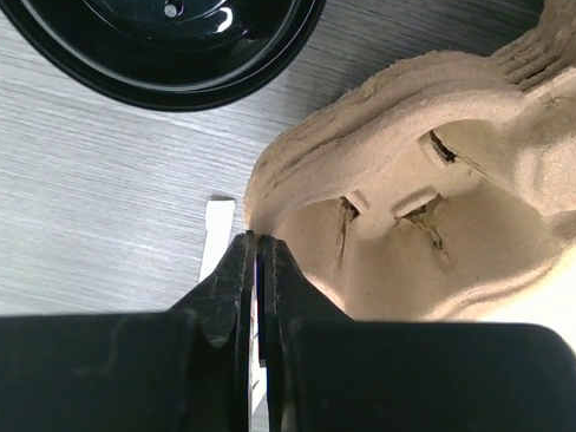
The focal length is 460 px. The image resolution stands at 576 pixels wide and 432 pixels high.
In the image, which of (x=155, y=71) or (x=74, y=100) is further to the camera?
(x=74, y=100)

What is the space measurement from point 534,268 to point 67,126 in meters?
0.200

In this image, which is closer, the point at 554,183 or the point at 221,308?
the point at 221,308

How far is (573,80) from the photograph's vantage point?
0.417ft

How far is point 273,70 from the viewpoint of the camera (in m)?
0.126

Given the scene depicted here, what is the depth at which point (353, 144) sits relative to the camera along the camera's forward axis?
131 mm

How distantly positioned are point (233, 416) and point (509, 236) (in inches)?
5.02

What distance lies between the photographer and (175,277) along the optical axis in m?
0.276

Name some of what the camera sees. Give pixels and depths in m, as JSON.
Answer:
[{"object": "pulp carrier", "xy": [458, 216], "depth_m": 0.177}]

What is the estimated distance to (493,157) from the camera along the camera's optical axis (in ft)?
0.468

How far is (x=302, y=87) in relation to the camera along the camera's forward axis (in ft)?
0.641

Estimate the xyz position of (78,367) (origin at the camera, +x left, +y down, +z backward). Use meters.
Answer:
(0.015, 0.011, -0.032)

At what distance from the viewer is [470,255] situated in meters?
0.167

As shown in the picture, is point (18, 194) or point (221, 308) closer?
point (221, 308)

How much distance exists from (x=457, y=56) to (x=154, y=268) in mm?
201

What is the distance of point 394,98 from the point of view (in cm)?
13.2

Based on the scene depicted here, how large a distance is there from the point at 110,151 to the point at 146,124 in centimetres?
2.6

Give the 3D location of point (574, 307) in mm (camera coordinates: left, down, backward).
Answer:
(-146, 46, -242)
